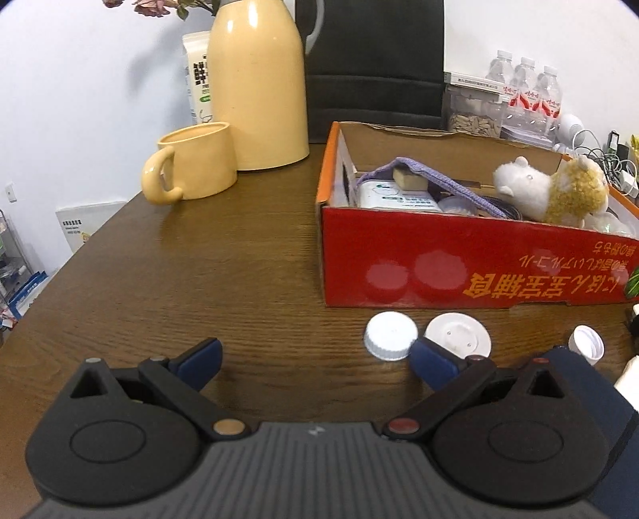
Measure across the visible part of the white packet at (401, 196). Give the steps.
True size ≈ 5.8 cm
Edge pixels: (357, 193), (433, 199)
Size in pixels = √((433 − 357)² + (199 − 193)²) = 76 px
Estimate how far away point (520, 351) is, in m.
0.15
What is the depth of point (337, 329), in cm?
17.2
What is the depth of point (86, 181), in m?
0.70
